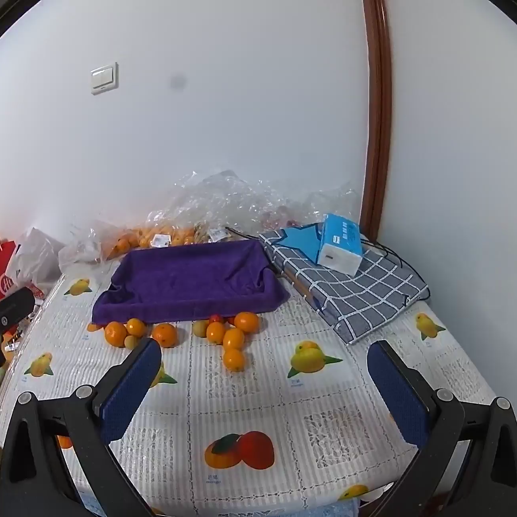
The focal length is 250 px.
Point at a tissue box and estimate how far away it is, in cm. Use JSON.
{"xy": [340, 253], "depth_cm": 47.6}
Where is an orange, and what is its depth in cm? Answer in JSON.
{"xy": [163, 333], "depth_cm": 35.1}
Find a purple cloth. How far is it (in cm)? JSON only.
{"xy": [225, 278], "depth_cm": 49.8}
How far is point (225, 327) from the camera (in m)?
0.375
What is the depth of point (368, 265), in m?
0.513
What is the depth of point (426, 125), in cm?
43.2
